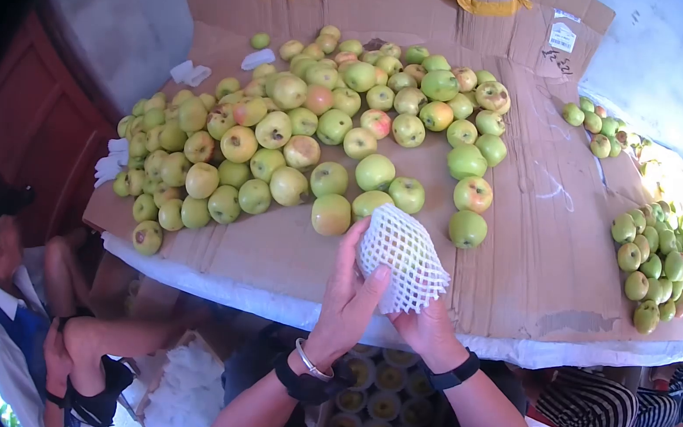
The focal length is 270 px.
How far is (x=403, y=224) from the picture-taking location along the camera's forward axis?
25.5cm

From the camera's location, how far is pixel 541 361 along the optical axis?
11.49 inches

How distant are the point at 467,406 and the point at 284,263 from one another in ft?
1.080

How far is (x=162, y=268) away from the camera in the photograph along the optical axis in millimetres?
420

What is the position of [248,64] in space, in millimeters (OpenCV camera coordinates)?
(-272, -426, 647)

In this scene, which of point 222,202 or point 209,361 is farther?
point 209,361

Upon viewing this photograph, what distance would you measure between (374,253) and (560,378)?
0.643m

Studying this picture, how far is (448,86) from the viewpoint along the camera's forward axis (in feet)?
1.371

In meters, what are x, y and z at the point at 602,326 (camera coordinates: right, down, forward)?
(0.475, 0.194, 0.279)

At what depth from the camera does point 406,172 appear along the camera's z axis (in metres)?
0.459

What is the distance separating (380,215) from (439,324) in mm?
134

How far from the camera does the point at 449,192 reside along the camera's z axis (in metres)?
0.440

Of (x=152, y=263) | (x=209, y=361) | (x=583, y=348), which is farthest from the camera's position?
(x=209, y=361)

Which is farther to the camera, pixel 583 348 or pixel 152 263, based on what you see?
pixel 152 263

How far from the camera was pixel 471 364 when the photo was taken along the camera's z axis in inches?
9.80

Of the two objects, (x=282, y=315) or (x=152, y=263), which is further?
(x=152, y=263)

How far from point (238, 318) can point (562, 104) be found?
117.1 cm

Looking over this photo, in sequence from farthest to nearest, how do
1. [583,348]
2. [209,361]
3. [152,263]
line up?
[209,361] → [152,263] → [583,348]

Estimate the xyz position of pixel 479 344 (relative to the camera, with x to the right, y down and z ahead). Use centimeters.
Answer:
(20.2, 19.2, 32.2)

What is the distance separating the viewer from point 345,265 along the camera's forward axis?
0.856ft

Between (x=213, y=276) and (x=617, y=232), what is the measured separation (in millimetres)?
812

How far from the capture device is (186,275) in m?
0.410

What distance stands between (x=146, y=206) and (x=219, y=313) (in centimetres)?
44.1
